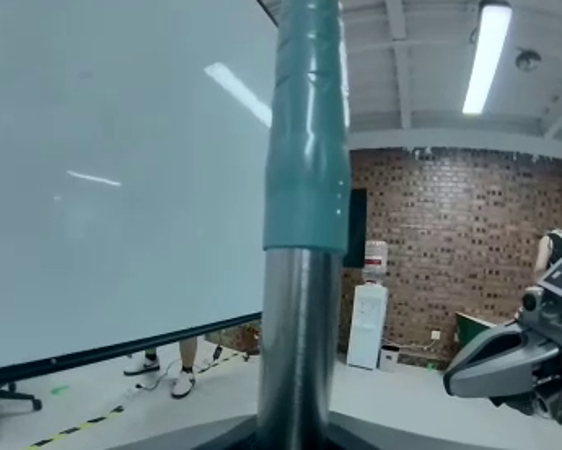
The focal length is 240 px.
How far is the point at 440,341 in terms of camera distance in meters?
2.169

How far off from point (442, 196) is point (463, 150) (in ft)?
2.013

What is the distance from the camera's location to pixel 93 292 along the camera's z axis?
10.00 inches

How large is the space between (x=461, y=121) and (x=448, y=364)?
108.49 inches

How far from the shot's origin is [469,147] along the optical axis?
2467 millimetres

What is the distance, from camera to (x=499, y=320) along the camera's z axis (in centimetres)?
195.4

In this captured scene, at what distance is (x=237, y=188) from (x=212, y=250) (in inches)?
5.82

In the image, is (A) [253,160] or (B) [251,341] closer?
(A) [253,160]

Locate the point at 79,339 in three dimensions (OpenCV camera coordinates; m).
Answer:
(-0.248, 0.124, 0.225)

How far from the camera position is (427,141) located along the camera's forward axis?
268.6cm

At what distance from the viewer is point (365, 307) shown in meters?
2.258

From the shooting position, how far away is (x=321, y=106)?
3.01 inches

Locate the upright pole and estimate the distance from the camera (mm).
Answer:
[305,206], 68 mm

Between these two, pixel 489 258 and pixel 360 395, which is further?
pixel 489 258

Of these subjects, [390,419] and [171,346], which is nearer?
[390,419]

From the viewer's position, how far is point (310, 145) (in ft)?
0.239

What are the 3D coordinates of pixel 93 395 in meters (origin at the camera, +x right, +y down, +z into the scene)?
(-1.297, 1.067, 1.147)

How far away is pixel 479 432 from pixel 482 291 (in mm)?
1545
